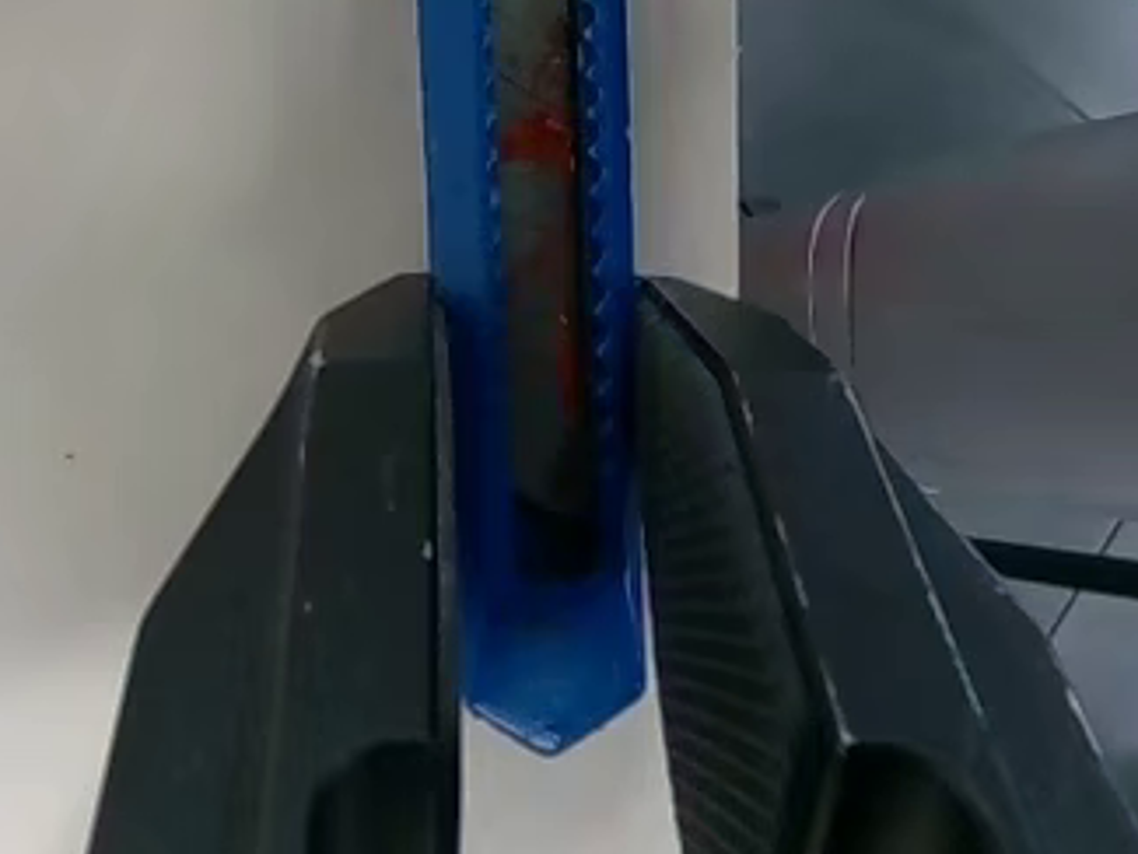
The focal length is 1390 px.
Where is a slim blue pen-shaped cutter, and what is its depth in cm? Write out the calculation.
Position in the image: (516, 61)
Opposite edges: (424, 73), (623, 67)
Apparent span = sqrt((623 - 424)**2 + (73 - 67)**2) = 199 px
Real span ~ 1.4 cm
Depth = focal length * real span / apparent span = 1390 * 1.4 / 199 = 9.8 cm
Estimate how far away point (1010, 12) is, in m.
0.842
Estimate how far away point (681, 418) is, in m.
0.082
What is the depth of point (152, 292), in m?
0.110
